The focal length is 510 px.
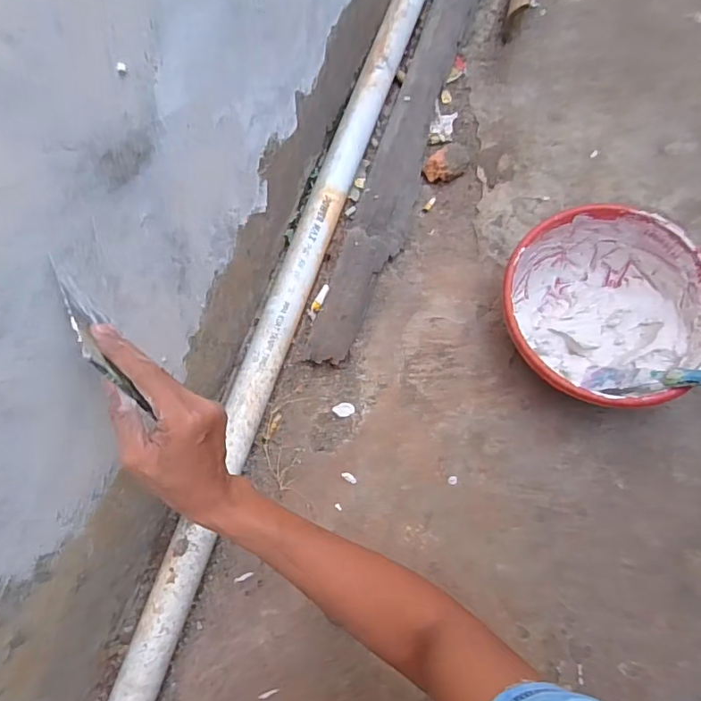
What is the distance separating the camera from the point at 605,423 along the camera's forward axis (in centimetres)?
64.2

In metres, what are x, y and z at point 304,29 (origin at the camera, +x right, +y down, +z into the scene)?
(-0.049, -0.353, 0.642)

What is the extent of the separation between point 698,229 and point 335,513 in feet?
2.149

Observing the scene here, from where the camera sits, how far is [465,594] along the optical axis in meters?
0.575

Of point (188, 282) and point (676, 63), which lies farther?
point (676, 63)

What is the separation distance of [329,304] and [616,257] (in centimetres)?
39.6

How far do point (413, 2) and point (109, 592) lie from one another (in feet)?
3.070

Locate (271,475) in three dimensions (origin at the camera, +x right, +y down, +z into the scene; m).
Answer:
(-0.100, 0.163, 0.632)

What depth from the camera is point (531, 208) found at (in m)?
0.787

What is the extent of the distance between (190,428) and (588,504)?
0.502 meters

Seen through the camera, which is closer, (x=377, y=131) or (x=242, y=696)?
(x=242, y=696)

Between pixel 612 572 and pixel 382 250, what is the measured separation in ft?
1.700

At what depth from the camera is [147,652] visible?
0.514 m

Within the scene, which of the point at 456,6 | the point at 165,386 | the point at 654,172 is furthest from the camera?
the point at 456,6

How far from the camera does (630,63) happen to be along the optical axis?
934 mm

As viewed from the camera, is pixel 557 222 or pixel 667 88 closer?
pixel 557 222

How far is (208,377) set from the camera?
0.621 metres

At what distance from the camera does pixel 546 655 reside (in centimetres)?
53.8

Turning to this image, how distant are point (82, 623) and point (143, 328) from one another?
305mm

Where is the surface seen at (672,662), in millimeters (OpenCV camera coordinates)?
(381, 367, 532)

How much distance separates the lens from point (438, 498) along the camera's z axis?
2.018ft

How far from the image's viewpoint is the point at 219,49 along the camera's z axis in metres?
0.489

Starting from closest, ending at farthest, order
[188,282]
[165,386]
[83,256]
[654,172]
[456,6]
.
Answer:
[165,386]
[83,256]
[188,282]
[654,172]
[456,6]
